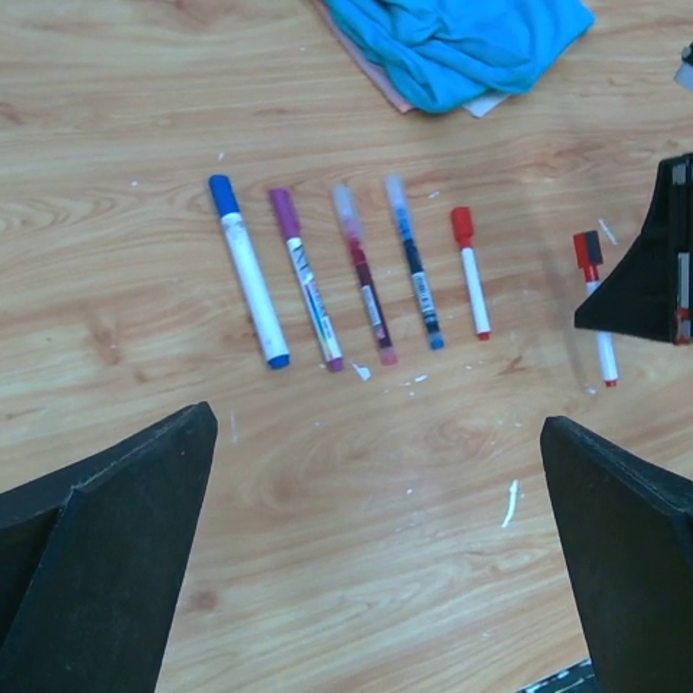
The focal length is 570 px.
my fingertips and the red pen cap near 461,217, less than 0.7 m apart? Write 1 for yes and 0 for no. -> 1
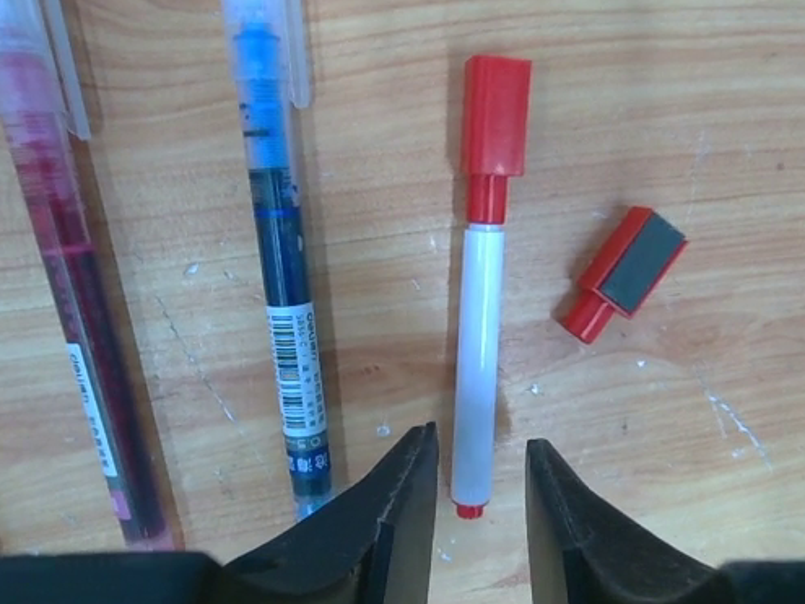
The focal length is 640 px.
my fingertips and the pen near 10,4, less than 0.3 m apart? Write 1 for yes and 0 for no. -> 1
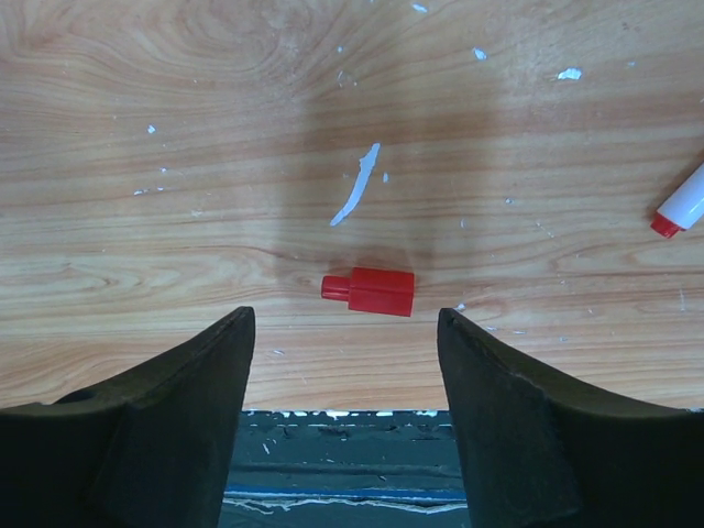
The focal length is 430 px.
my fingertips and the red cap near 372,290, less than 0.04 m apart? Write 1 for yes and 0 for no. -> 1
